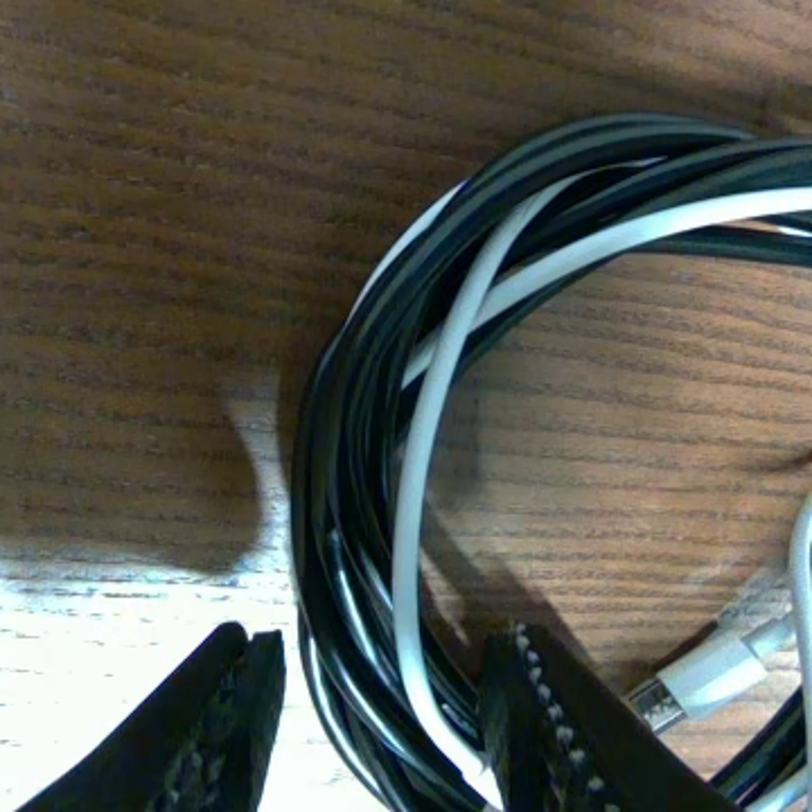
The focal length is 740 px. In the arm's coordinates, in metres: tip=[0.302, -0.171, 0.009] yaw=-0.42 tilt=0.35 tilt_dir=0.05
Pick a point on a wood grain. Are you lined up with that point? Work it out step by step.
Wood grain: pixel (30, 213)
Going straight down, the gripper lands at: (366, 642)
Error right in the image ≈ -0.036 m
Error up in the image ≈ 0.057 m
Image right, in the arm's axes = (cos(yaw), sin(yaw)) = (cos(-0.42), sin(-0.42)) = (0.913, -0.408)
Image up, in the arm's axes = (-sin(yaw), cos(yaw)) = (0.408, 0.913)
Move = error right × image right + error up × image up = -0.036 × (0.913, -0.408) + 0.057 × (0.408, 0.913) = (-0.010, 0.067) m
Target = tip + move = (0.302, -0.171) + (-0.010, 0.067) = (0.292, -0.104) m
Length of the move = √((-0.010)² + 0.067²) = 0.068 m
Lined up (within 0.02 m)? 0.068 ≥ 0.02, so no
